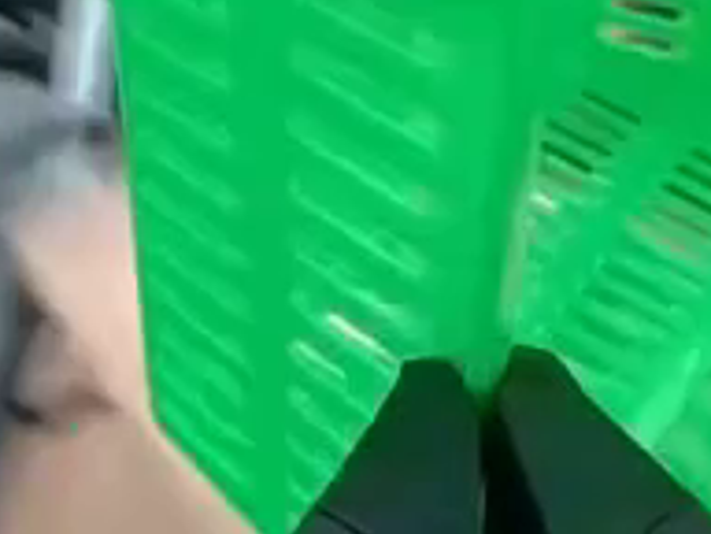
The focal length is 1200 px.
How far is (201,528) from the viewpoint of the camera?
569 mm

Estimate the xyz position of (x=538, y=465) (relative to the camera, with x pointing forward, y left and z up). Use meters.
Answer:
(0.084, -0.013, -0.014)

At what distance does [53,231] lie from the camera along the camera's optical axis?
0.464m

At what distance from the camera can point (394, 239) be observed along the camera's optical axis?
10.7 cm

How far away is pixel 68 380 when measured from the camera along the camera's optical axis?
0.609 m

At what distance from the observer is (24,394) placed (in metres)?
0.601

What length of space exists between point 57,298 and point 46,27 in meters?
0.342

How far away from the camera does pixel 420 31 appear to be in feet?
0.307

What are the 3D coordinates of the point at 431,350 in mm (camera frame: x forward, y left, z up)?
(109, -7, -7)

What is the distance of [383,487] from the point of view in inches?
3.10

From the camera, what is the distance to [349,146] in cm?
10.5

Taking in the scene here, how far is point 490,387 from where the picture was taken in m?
0.104

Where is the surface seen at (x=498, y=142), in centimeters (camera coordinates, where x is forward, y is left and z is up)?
(9.4, -1.1, 1.0)
